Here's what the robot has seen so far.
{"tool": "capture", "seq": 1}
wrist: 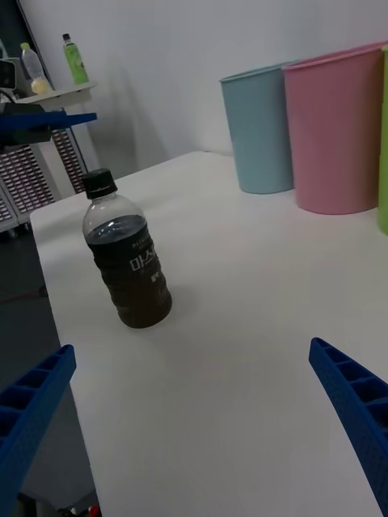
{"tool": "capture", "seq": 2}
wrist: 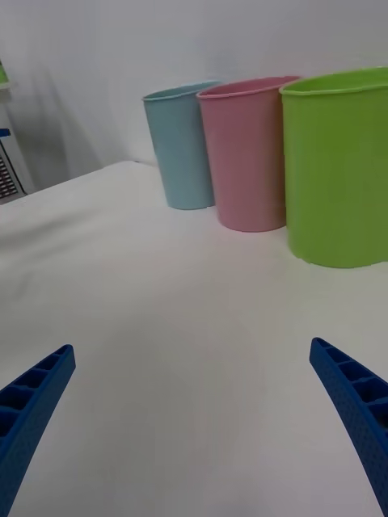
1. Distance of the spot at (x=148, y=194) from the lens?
79.0 cm
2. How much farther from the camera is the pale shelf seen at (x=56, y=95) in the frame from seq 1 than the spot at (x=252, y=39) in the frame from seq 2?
75.8 cm
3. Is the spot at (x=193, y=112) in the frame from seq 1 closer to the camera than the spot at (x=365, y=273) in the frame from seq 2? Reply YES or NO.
NO
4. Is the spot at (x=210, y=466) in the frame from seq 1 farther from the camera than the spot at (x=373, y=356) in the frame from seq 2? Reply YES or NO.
NO
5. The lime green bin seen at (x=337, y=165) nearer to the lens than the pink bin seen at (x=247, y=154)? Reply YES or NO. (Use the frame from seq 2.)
YES
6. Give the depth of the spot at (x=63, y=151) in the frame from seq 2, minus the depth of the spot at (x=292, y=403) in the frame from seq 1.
139.2 cm
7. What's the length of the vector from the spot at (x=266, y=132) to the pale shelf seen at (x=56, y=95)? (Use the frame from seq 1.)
111.7 cm
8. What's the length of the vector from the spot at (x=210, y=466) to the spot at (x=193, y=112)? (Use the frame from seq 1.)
104.9 cm
